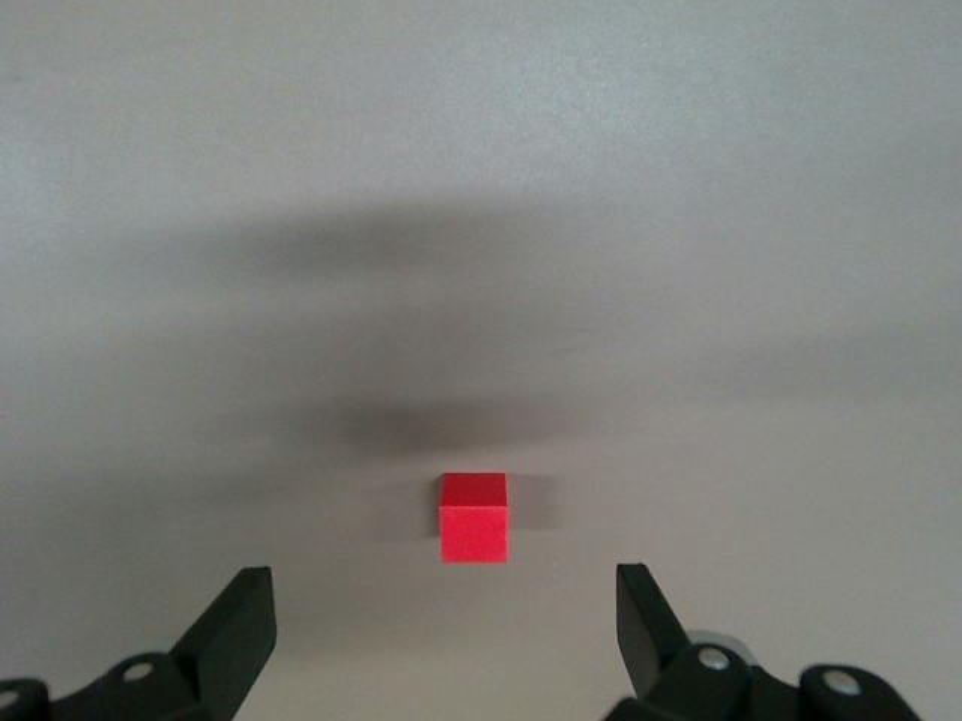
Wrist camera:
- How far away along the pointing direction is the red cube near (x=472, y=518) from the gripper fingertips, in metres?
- Approximately 0.131 metres
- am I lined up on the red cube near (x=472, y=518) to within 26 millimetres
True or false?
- False
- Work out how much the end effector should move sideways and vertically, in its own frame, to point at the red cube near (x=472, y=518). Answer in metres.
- Right by 0.006 metres, then down by 0.036 metres
